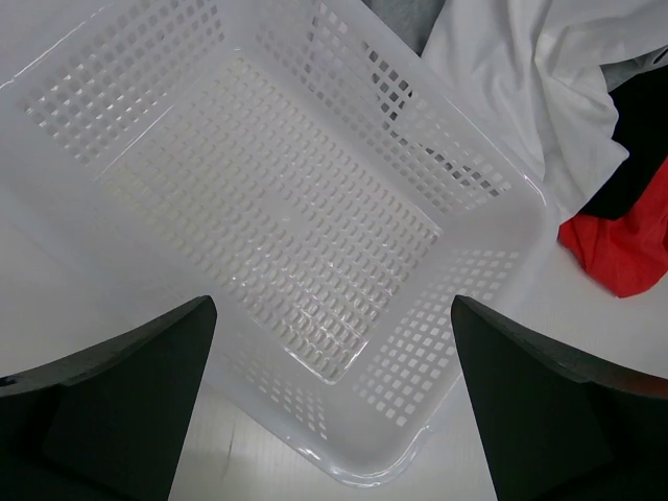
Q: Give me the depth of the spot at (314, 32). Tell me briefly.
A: About 0.321 m.
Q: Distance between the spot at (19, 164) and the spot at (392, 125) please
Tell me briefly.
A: Close to 0.267 m.
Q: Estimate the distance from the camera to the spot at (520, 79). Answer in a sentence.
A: It's 0.378 m away.
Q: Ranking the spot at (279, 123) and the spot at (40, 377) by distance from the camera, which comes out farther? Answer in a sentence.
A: The spot at (279, 123) is more distant.
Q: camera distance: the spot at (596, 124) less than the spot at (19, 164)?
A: Nope
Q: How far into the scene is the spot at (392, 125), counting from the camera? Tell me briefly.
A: About 0.344 m from the camera.
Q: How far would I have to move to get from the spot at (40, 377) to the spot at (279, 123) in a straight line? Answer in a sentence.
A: I get 0.327 m.
